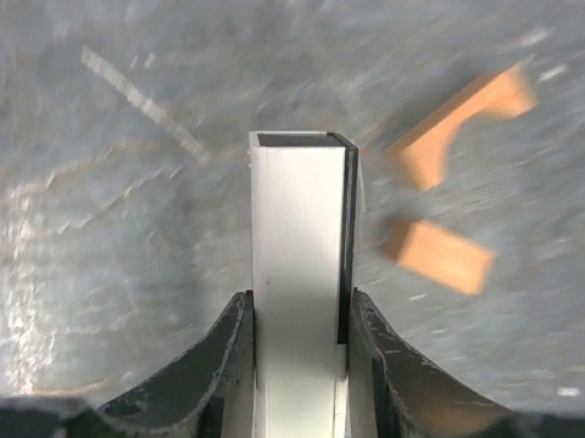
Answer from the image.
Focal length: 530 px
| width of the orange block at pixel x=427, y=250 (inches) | 1.0 |
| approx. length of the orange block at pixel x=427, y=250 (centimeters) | 5.5 |
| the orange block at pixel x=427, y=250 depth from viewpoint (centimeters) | 26.7 |
